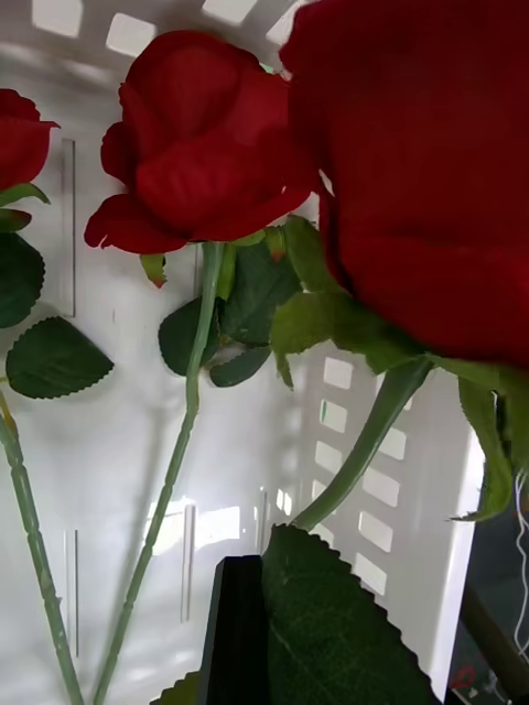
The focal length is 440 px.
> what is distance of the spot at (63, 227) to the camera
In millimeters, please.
184
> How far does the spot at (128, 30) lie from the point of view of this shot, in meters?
0.155
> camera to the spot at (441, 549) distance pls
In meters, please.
0.194
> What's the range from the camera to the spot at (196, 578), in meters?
0.247
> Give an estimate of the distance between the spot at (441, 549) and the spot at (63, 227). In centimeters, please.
21.8
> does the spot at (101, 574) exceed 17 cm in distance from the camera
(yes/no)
Yes
